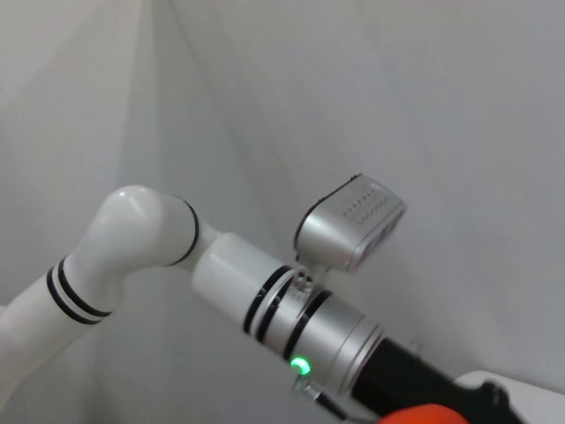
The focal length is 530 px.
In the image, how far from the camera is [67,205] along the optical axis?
108.4cm

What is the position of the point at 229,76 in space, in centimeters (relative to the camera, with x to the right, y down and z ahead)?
(-10.9, -25.5, 100.0)

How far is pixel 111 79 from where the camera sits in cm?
103.1

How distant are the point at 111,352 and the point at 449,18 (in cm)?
106.2

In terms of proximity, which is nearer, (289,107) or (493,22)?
(493,22)

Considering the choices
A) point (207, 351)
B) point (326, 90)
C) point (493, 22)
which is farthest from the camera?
point (207, 351)

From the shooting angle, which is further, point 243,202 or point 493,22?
point 243,202

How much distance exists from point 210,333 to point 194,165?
1.398 feet

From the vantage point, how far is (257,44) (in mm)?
878

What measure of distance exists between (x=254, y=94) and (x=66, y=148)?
0.393m

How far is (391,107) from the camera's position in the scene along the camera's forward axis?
70.1 cm

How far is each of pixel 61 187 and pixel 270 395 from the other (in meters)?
0.691

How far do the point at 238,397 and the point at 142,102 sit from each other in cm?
73.2

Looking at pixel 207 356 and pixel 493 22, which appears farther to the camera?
pixel 207 356

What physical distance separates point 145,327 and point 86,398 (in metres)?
0.229

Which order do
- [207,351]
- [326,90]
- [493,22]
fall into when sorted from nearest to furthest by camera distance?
[493,22]
[326,90]
[207,351]

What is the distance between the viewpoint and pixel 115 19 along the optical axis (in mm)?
1001

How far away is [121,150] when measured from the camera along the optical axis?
106.3cm

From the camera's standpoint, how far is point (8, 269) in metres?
1.119

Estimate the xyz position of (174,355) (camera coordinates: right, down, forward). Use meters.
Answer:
(-0.271, 0.338, 1.277)

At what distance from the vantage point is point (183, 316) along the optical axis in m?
1.248

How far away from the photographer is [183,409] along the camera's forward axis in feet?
4.321

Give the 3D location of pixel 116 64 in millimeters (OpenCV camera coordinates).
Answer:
(-326, -283, 1023)
